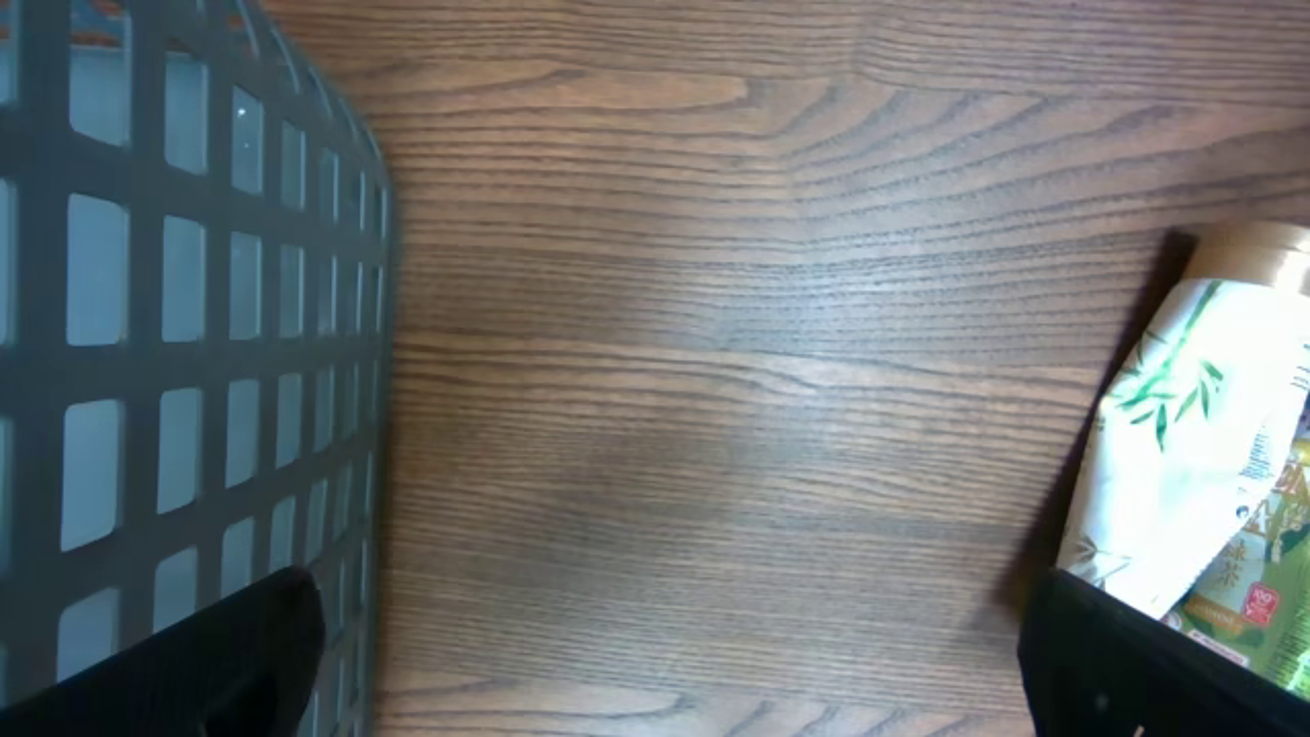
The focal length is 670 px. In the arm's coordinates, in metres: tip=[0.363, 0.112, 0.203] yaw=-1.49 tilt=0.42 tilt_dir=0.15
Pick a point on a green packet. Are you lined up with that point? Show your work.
Green packet: at (1243, 611)
Where the gripper would land: (670, 429)
Gap right in the picture ≈ 0.235 m
Gap up in the picture ≈ -0.067 m
Picture right, in the arm's axes = (cos(yaw), sin(yaw)) = (cos(-1.49), sin(-1.49)) = (0.081, -0.997)
Picture up, in the arm's axes = (-sin(yaw), cos(yaw)) = (0.997, 0.081)
Move = gap right × picture right + gap up × picture up = 0.235 × (0.081, -0.997) + (-0.067) × (0.997, 0.081) = (-0.048, -0.240) m
Goal = tip + move = (0.363, 0.112) + (-0.048, -0.240) = (0.315, -0.128) m
Length of the move = √((-0.048)² + (-0.240)²) = 0.245 m
Lined up (within 0.02 m)? 0.245 ≥ 0.02, so no
